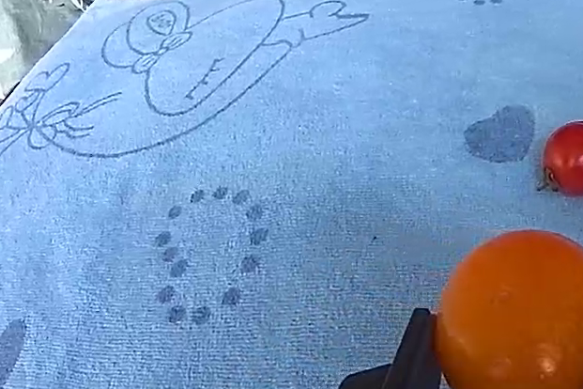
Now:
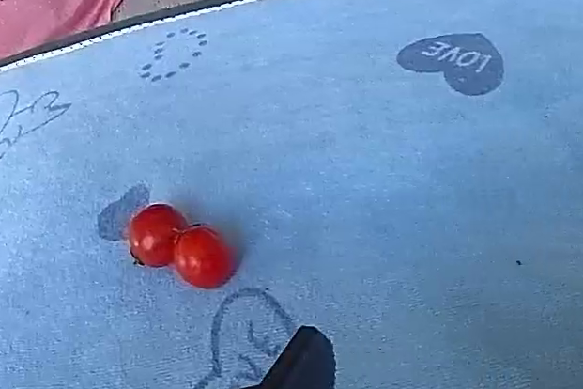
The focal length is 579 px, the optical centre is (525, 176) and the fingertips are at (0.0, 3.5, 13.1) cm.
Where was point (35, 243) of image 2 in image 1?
[370, 156]
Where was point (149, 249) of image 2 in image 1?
out of view
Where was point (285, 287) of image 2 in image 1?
out of view
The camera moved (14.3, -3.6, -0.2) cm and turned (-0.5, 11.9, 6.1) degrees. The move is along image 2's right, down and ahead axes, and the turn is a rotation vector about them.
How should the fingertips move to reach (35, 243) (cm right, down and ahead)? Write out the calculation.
Match in image 1: (370, 156)
Lens distortion: too large to triangulate
Depth by eye ≈ 21.9 cm
Right of the camera ≈ -25.6 cm
Down from the camera ≈ 3.5 cm
Offset = (right, down, depth) − fingertips = (-25.6, 3.5, 21.9) − (0.0, 3.5, 13.1) = (-25.6, 0.0, 8.8) cm
Between the fingers? no
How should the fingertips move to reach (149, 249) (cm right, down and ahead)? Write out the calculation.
Match in image 1: out of view, so can't triangulate
Depth by eye ≈ 21.5 cm
Right of the camera ≈ -16.6 cm
Down from the camera ≈ 3.2 cm
Offset = (right, down, depth) − fingertips = (-16.6, 3.2, 21.5) − (0.0, 3.5, 13.1) = (-16.6, -0.3, 8.4) cm
Between the fingers? no
